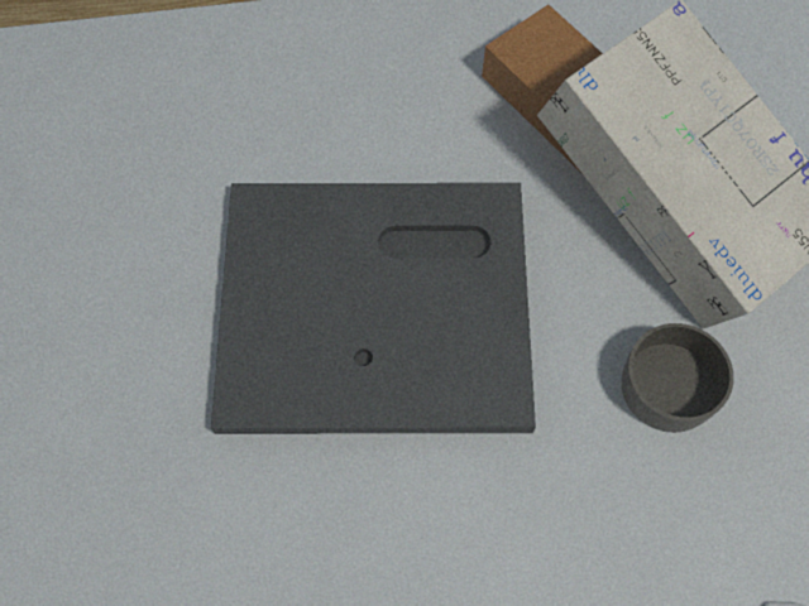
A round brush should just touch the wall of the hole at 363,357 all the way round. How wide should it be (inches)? 0.4 in
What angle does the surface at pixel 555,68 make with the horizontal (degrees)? 0 deg
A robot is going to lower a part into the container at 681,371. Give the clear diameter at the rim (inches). 1.8 in
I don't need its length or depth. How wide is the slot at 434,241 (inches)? 0.8 in
